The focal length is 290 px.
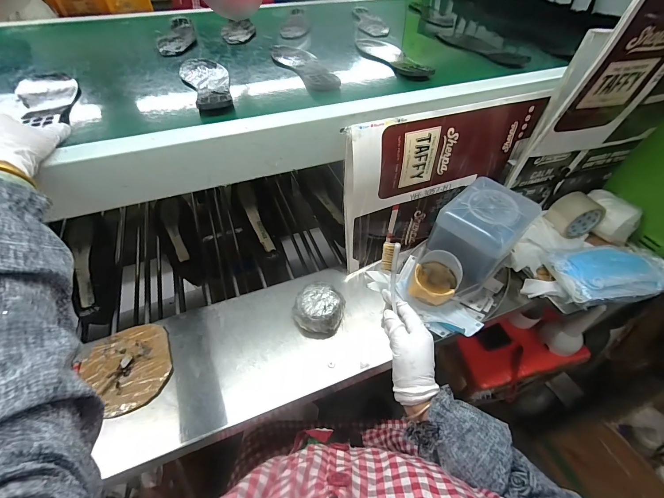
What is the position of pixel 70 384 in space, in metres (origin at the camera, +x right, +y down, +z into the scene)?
(-0.190, 0.098, 0.214)

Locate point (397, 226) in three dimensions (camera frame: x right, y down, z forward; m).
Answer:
(0.146, -0.050, 0.653)

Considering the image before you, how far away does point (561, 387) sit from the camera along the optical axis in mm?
1025

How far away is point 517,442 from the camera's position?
42.14 inches

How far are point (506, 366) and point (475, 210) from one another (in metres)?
0.481

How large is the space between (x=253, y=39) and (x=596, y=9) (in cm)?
84.4

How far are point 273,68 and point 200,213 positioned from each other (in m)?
0.822

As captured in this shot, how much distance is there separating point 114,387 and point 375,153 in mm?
593

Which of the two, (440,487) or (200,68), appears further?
(200,68)

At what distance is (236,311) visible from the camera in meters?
0.610

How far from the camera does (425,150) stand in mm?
537

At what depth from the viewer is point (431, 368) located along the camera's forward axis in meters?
0.395

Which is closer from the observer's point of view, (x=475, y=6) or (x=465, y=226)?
(x=465, y=226)

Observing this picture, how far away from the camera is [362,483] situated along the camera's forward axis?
0.287 m

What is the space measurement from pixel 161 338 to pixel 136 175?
318 mm

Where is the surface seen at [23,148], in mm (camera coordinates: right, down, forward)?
(-339, -111, 323)

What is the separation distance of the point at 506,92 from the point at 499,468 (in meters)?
0.581

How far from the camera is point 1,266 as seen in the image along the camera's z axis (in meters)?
0.230

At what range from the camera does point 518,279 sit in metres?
0.672

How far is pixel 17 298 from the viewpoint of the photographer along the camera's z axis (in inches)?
9.05

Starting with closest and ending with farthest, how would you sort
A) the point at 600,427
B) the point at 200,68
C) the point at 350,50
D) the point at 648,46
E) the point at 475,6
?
the point at 648,46, the point at 200,68, the point at 350,50, the point at 600,427, the point at 475,6

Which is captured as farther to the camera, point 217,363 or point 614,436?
point 614,436

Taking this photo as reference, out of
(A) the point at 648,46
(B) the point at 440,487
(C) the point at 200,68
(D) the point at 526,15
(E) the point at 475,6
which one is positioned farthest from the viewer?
(E) the point at 475,6
